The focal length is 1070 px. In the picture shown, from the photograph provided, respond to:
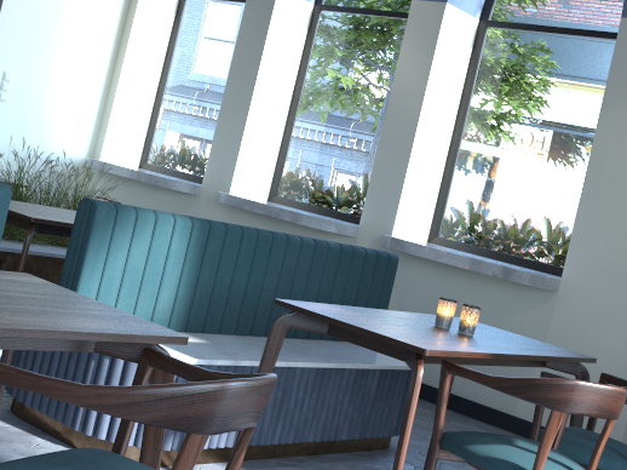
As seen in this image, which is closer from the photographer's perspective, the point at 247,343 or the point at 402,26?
the point at 247,343

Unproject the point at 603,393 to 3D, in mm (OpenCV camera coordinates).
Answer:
(947, 513, 3580)

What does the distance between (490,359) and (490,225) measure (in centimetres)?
336

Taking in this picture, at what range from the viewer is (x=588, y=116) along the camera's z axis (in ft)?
23.9

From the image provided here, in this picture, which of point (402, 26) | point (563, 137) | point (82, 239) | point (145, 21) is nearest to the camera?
point (82, 239)

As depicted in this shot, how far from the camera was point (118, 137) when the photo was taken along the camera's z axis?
378 inches

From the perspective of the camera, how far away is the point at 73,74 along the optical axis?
362 inches

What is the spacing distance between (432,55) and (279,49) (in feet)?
5.22

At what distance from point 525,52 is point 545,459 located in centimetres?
456

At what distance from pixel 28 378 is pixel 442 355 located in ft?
6.31

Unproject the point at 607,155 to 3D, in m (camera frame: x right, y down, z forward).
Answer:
(1.81, -0.49, 6.65)

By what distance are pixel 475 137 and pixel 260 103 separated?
5.94ft

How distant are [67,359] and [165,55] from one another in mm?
5987

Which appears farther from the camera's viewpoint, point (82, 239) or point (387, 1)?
point (387, 1)

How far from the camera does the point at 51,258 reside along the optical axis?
6328mm

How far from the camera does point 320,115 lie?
28.5ft

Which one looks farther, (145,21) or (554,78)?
(145,21)

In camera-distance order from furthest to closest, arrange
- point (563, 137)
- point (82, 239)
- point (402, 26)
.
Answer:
point (402, 26)
point (563, 137)
point (82, 239)

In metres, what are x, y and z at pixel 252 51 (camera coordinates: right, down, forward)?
(-0.49, -1.47, 8.53)

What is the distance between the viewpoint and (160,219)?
447cm

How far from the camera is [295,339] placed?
5338 millimetres

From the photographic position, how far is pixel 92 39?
9.27m

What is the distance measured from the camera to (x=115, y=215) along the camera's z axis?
14.0 ft
